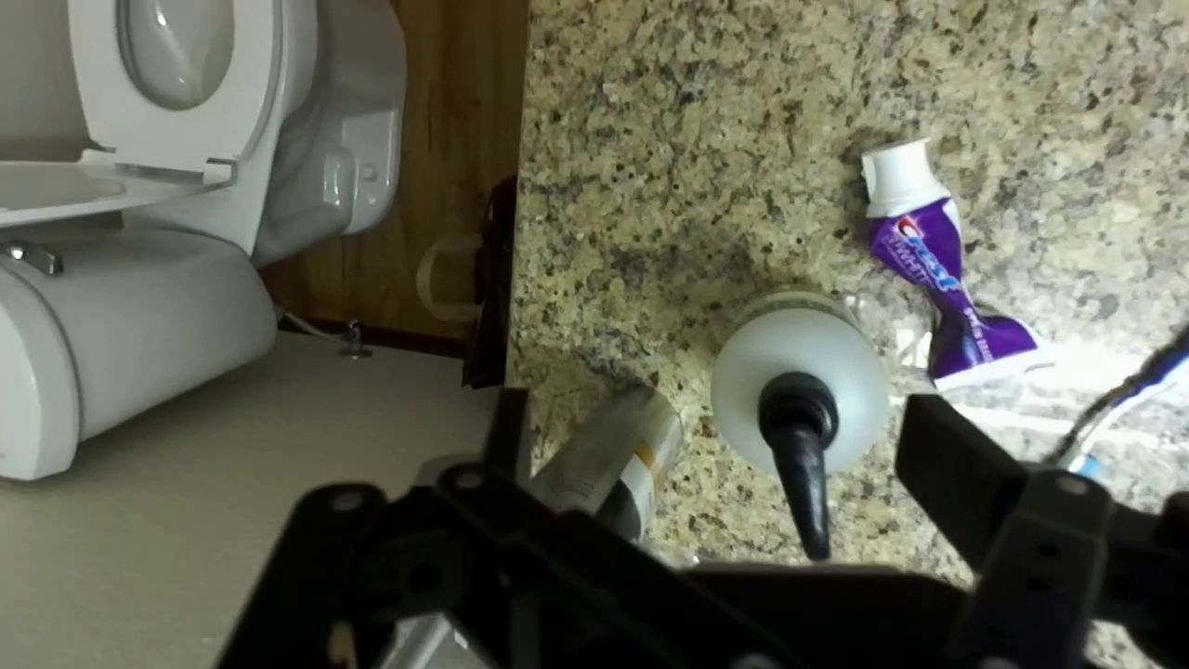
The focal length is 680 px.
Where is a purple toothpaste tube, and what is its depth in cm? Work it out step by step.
Location: (985, 347)
Opposite edges: (885, 148), (995, 379)
Size in the image = sqrt((995 - 885)**2 + (379 - 148)**2) = 256 px
Physical size ~ 12.4 cm
Depth = focal length * physical size / size in the image = 680 * 12.4 / 256 = 32.9 cm
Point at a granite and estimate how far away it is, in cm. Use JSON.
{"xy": [712, 105], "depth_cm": 36.3}
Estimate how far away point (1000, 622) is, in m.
0.075
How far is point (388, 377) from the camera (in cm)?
114.9
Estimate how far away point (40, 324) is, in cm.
60.4
